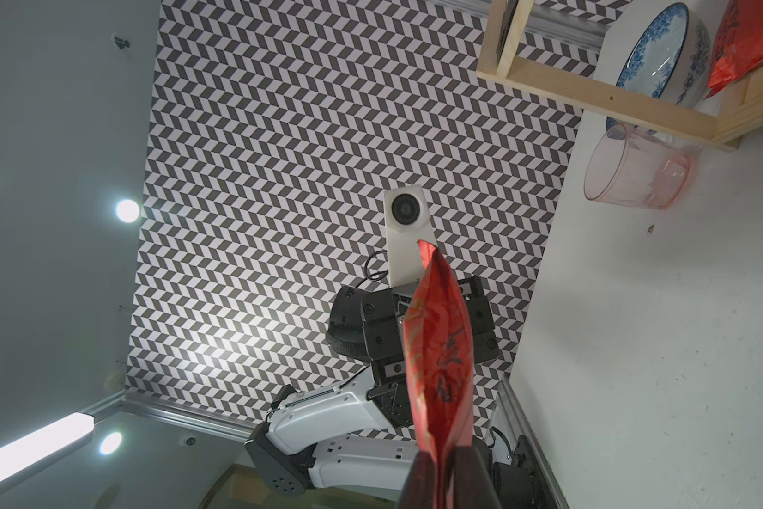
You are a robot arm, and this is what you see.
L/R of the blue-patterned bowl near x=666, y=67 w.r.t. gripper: right
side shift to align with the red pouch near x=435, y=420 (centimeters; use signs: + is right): +0.3
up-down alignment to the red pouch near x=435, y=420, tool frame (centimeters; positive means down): -2.4
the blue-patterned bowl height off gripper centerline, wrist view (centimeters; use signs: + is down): -12.6
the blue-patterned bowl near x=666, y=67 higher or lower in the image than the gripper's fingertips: higher
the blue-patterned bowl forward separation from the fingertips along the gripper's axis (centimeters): 29.3
